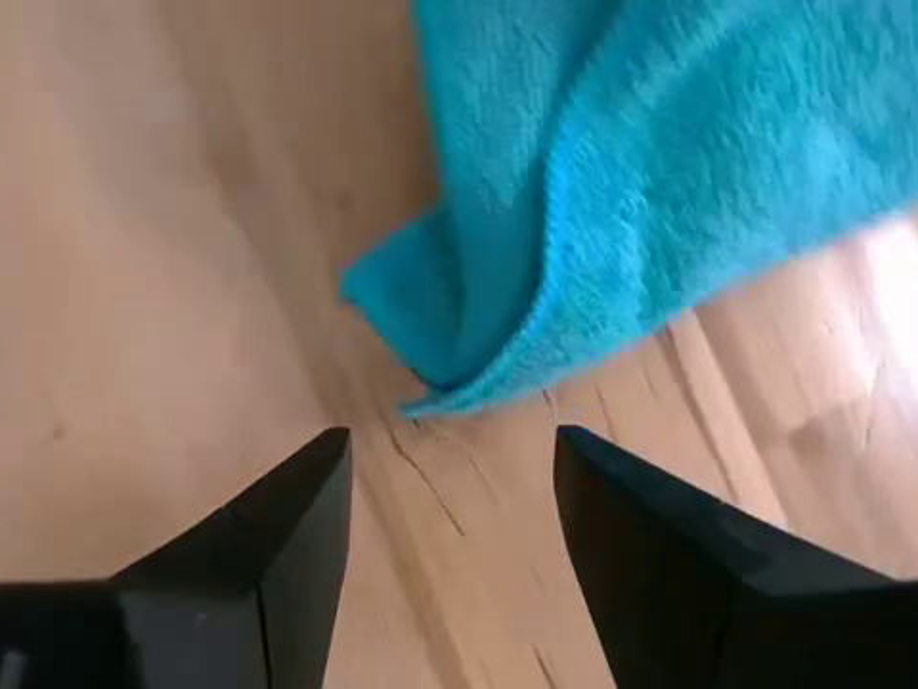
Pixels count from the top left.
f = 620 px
In the wrist camera view, aligning the jaws with the towel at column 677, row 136 takes a move of 5.4 centimetres to the right and 5.1 centimetres up.
Ignoring sideways offset, the towel is ahead of the fingertips along the gripper's pointing direction by 5.7 centimetres.
